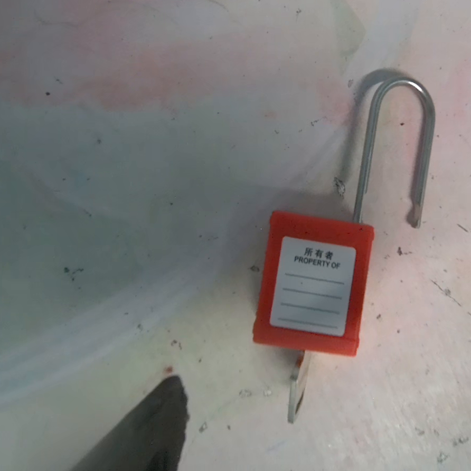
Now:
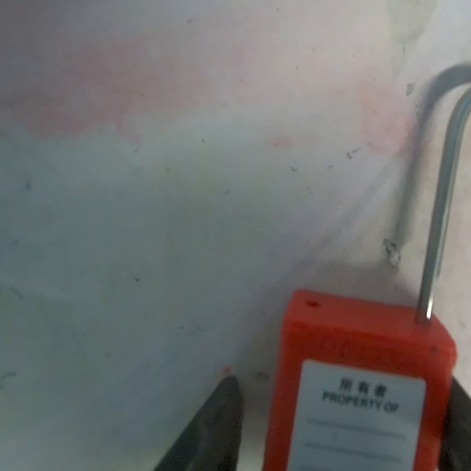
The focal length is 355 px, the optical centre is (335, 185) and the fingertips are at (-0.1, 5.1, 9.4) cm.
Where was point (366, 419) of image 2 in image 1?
[320, 272]
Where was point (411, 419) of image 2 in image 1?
[347, 272]
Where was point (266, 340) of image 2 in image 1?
[257, 242]
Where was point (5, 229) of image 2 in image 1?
[81, 170]
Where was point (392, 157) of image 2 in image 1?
[339, 125]
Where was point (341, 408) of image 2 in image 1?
[305, 266]
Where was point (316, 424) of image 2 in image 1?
[290, 276]
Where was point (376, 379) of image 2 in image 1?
[326, 248]
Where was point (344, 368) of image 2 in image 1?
[307, 241]
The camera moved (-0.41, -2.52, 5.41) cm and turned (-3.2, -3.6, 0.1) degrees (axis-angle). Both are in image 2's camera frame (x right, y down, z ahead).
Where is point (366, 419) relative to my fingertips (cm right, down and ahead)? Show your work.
Same point in image 1: (320, 272)
Lens distortion: small
Without the rotation = (320, 272) rotated by (3.2, 3.6, -0.1) degrees = (342, 251)
Shift in y = 251 - 419 = -168 px
Pixels from centre = 251 - 185 = 66 px
Depth = (focal length * move down - pixels from centre * move ahead) / shift = (355 * (-2.52) - 66 * 5.41) / (-168) = (-894.6 - 357.06) / (-168) = -1251.66 / (-168) = 7.5 cm
Right of the camera ~ 0.7 cm
Down from the camera ~ 4.6 cm
Offset = (right, down, depth) - fingertips = (0.7, 4.6, 7.5) - (-0.1, 5.1, 9.4) = (0.8, -0.5, -1.9) cm
Would the fingertips close on that exact spot? maybe
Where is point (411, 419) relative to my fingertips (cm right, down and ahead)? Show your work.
Same point in image 1: (347, 272)
Lens distortion: small
Without the rotation = (347, 272) rotated by (3.2, 3.6, -0.1) degrees = (369, 252)
Shift in y = 252 - 419 = -167 px
Pixels from centre = 252 - 185 = 67 px
Depth = (focal length * move down - pixels from centre * move ahead) / shift = (355 * (-2.52) - 67 * 5.41) / (-167) = (-894.6 - 362.47) / (-167) = -1257.07 / (-167) = 7.5 cm
Right of the camera ~ 1.6 cm
Down from the camera ~ 4.6 cm
Offset = (right, down, depth) - fingertips = (1.6, 4.6, 7.5) - (-0.1, 5.1, 9.4) = (1.7, -0.5, -1.9) cm
Would the fingertips close on that exact spot? maybe
